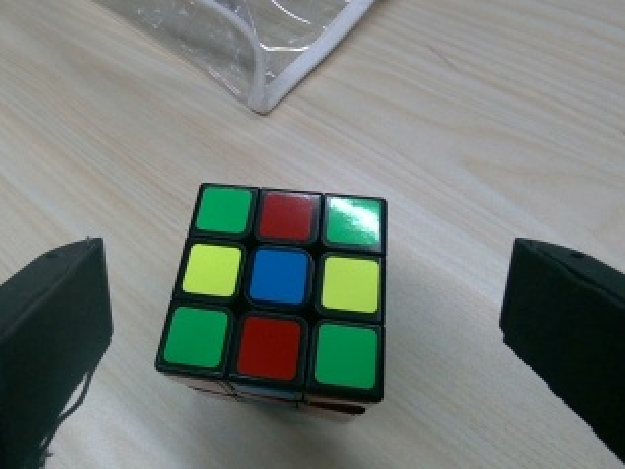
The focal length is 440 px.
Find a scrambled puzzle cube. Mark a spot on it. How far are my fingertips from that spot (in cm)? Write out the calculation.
Where the fingertips would meet: at (302, 250), depth ≈ 11.2 cm
Scrambled puzzle cube: at (272, 342), depth ≈ 11.0 cm
Ahead = object depth - fingertip depth = 11.0 - 11.2 = -0.2 cm
Right of the fingertips ≈ -0.7 cm
Down from the fingertips ≈ 2.3 cm
Distance = sqrt(ahead^2 + right^2 + down^2) = sqrt((-0.2)^2 + (-0.7)^2 + 2.3^2) = 2.4 cm
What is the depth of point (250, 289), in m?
0.12
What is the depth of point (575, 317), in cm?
7.4
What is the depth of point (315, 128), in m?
0.21
